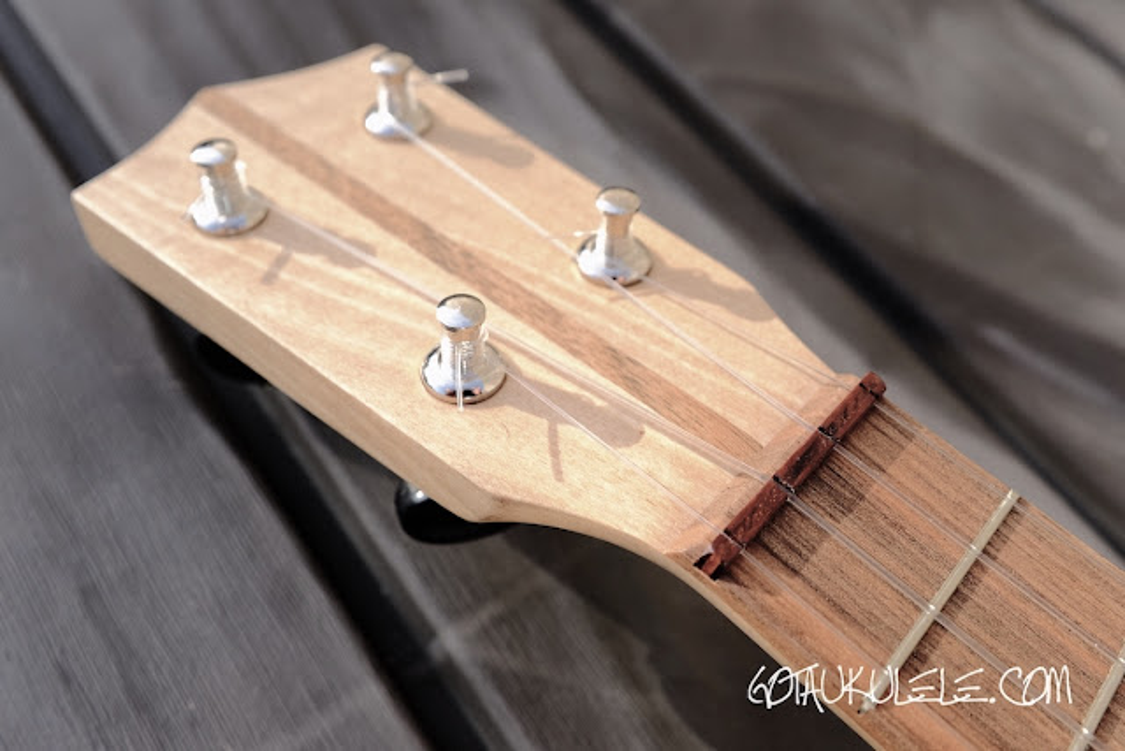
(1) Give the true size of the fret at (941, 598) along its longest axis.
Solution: About 0.037 meters
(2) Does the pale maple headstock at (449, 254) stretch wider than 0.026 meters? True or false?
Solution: True
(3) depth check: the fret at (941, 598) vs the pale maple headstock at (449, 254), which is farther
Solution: The pale maple headstock
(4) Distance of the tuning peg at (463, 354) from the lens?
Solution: About 0.233 meters
